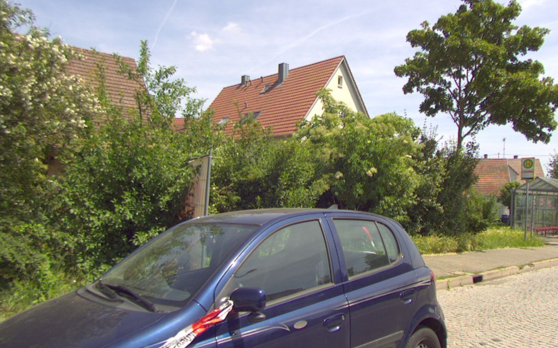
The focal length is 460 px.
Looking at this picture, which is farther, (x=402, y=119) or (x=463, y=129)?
(x=463, y=129)

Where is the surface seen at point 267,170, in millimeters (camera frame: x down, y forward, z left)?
(-64, 9652, 243)

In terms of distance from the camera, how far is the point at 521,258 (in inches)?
509

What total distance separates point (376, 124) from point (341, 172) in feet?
5.95

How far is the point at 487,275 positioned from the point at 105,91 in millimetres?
8638

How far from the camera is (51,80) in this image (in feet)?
18.3

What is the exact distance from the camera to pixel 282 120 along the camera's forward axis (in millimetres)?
32241

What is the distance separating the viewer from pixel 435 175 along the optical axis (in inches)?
531

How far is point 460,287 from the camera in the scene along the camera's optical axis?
9.04 metres

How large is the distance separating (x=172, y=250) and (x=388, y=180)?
8694mm

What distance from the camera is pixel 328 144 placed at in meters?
12.3

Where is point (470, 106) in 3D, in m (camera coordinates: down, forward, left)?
(-2.11, 15.37, -6.22)

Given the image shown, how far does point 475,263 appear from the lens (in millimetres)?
11268

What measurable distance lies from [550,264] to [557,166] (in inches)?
603

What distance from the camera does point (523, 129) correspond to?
1531 cm

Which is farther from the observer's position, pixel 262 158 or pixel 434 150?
pixel 434 150

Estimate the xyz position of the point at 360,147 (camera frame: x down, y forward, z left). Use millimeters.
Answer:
(-575, 10630, -1847)

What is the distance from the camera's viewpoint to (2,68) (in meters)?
4.39

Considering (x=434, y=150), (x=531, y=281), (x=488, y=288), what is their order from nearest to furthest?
(x=488, y=288), (x=531, y=281), (x=434, y=150)

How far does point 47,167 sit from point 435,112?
1290 cm

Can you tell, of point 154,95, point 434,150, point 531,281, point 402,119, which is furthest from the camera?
point 434,150

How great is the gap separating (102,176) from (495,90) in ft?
40.7

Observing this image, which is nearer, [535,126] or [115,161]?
[115,161]
